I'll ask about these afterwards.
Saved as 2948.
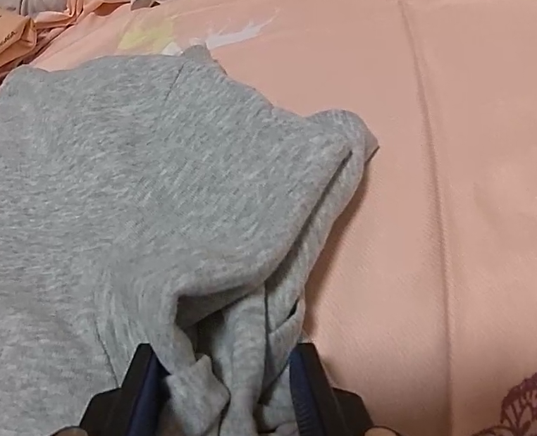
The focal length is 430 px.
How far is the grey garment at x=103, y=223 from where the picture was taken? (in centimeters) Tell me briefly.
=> Around 15.9 cm.
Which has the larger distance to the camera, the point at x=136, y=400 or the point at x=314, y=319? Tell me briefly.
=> Farther: the point at x=314, y=319
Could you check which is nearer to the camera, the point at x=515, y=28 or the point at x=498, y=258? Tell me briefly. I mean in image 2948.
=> The nearer one is the point at x=498, y=258.
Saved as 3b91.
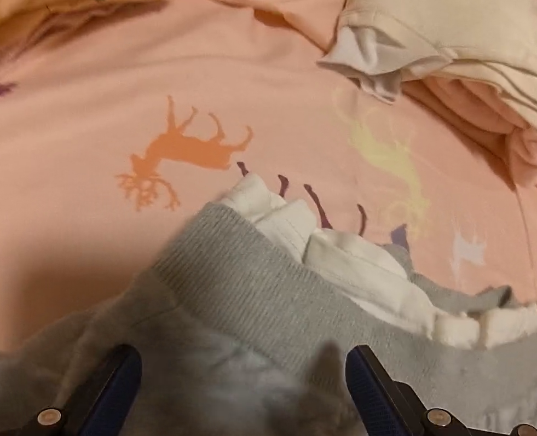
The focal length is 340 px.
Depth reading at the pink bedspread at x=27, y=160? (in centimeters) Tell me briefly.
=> Its depth is about 13.4 cm.
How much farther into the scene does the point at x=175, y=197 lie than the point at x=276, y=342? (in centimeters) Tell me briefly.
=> 4.1 cm, approximately.
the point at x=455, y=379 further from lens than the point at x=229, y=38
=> no
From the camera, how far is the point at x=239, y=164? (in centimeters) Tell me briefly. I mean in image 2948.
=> Approximately 15.3 cm.
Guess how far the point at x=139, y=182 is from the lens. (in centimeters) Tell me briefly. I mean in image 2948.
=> 16.5 cm or so.
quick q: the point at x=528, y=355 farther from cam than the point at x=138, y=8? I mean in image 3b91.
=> no
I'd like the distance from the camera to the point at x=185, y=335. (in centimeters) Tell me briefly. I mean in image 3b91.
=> Roughly 11.4 cm.
